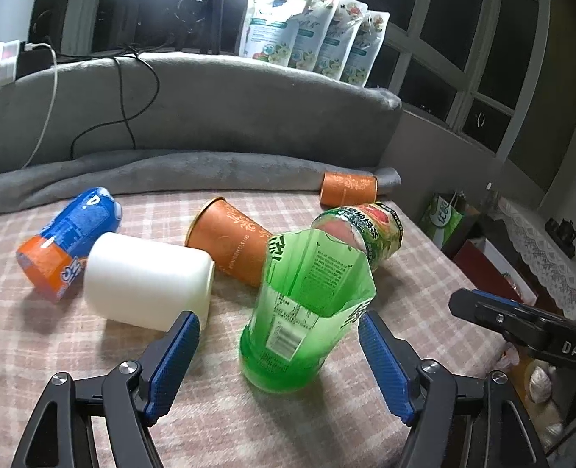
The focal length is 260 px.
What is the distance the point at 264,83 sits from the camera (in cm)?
34.7

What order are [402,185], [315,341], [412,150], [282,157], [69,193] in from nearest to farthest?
[315,341] → [69,193] → [282,157] → [412,150] → [402,185]

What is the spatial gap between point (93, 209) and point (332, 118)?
39.4 cm

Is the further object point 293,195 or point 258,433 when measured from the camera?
point 293,195

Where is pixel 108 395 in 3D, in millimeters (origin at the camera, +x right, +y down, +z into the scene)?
(-53, 47, 53)

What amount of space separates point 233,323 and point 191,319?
4.96 inches

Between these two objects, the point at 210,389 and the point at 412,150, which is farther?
the point at 412,150

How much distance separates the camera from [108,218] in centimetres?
21.8

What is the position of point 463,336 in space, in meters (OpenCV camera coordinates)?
(0.230, 0.130, 0.264)

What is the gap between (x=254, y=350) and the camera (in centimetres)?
15.1

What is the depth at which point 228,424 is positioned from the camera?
0.147 m

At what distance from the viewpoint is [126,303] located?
0.503 feet

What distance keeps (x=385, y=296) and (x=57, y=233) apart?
1.161 ft

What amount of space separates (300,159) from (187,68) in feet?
0.765

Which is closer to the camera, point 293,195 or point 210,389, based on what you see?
point 210,389

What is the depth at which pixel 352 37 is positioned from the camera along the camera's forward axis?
0.427m

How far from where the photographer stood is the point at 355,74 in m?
0.503

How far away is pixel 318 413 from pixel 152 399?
157 millimetres

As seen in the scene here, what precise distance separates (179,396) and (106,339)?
81 millimetres

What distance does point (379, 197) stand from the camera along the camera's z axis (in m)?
0.502

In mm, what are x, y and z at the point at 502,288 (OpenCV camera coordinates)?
(589, 138, 521)

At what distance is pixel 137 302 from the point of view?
155 millimetres

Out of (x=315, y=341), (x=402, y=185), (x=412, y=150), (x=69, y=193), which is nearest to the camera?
(x=315, y=341)
